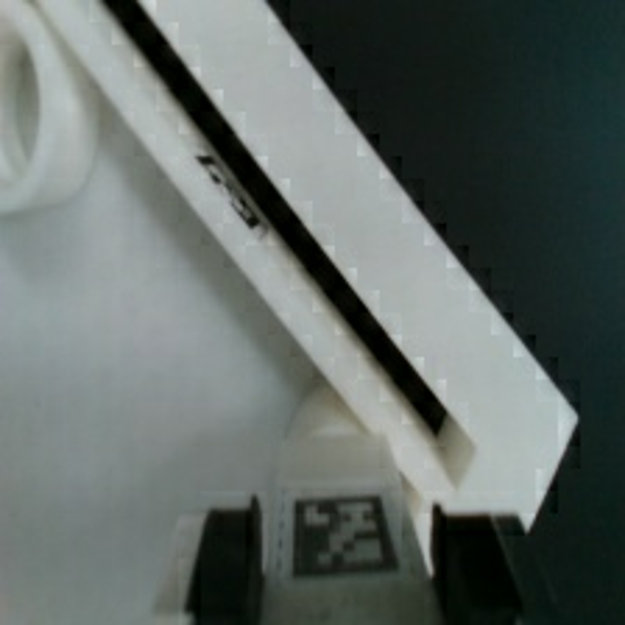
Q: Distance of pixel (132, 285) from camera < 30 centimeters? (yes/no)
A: Yes.
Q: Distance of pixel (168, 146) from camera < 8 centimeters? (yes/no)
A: No.
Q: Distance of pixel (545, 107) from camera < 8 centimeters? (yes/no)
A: No.
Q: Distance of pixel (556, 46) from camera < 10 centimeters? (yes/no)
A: No.
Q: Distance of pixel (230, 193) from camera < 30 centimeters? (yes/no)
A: Yes.
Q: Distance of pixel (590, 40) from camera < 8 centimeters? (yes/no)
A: No.
